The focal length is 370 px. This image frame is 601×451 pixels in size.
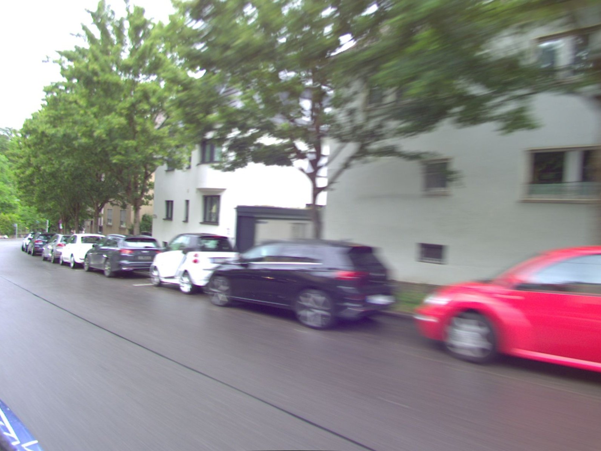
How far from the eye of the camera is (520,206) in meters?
10.0

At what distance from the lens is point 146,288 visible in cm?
1054

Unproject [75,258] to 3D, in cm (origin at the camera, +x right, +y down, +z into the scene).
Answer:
(-940, 133, 1554)

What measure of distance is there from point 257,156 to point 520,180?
7132 millimetres

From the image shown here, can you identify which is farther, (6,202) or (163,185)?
(6,202)

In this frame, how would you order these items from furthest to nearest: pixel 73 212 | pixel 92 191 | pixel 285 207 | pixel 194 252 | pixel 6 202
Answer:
pixel 6 202, pixel 73 212, pixel 92 191, pixel 285 207, pixel 194 252

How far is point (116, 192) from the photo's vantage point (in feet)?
72.0

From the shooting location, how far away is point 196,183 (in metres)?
19.8

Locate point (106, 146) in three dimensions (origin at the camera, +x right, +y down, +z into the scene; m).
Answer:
(-7.41, -2.91, 14.17)

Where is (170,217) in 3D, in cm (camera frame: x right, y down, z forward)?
(-817, -52, 2340)

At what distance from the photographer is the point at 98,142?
14.2 meters

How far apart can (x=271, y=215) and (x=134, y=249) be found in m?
6.05

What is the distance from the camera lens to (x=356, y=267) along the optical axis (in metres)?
5.82

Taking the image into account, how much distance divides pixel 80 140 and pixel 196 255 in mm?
10273

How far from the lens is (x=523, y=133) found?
1002 centimetres

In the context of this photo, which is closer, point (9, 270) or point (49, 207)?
point (9, 270)

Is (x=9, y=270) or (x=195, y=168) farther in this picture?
(x=195, y=168)

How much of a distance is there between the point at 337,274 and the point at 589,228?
23.6ft

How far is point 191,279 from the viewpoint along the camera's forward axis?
9158mm

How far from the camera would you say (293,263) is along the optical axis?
6.54 metres

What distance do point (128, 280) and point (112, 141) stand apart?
621cm

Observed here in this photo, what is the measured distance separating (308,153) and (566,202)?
6.54m

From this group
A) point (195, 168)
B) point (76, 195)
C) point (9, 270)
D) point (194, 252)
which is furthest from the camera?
point (76, 195)
